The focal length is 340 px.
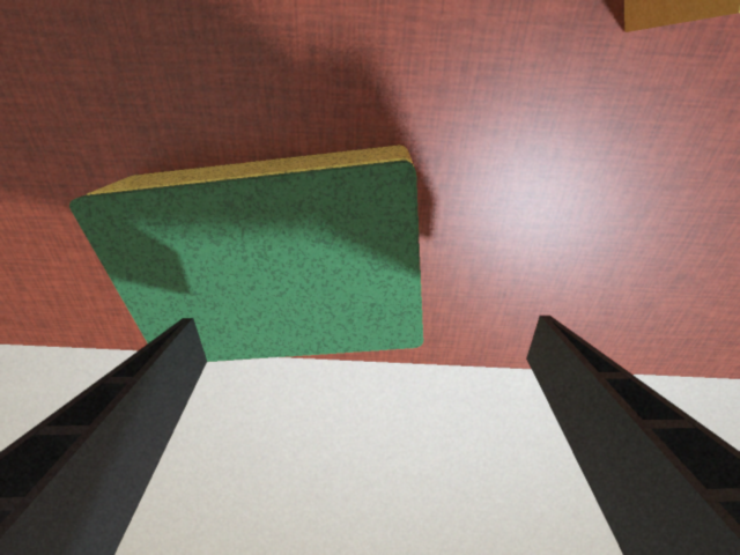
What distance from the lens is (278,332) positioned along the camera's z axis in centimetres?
13.5

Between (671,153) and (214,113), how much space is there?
0.17 meters

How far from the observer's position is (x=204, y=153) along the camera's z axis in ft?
0.43

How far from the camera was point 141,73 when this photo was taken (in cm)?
11.9

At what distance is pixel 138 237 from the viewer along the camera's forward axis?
4.54 inches

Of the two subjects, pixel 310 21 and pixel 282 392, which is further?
pixel 282 392

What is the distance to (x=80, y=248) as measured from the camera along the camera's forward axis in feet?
0.51

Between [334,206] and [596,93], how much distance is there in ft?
0.33

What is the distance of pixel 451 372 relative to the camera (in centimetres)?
125.1

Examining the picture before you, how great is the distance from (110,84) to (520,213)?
0.16 m

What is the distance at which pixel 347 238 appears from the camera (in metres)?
0.11

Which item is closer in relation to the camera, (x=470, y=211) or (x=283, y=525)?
(x=470, y=211)

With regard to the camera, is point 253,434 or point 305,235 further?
point 253,434

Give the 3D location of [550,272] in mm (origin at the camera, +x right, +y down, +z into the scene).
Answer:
(82, -2, 156)

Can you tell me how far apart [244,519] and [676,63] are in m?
2.34

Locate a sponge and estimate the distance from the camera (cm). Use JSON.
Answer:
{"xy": [268, 252], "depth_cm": 11.7}

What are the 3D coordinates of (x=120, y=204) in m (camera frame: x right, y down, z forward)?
(-0.080, -0.023, 0.110)

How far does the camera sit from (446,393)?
51.47 inches
